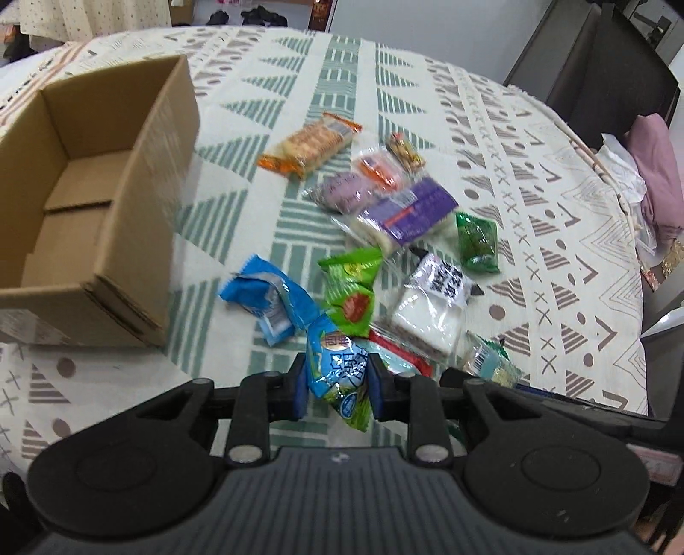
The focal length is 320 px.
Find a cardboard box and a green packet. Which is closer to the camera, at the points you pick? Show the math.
Cardboard box: pixel (96, 156), depth ~ 22.4 cm
Green packet: pixel (350, 272), depth ~ 20.0 cm
Compare the depths: 20.0 < 22.4
Closer: green packet
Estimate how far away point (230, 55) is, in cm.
38.0
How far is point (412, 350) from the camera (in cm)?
20.6
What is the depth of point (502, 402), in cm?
8.2
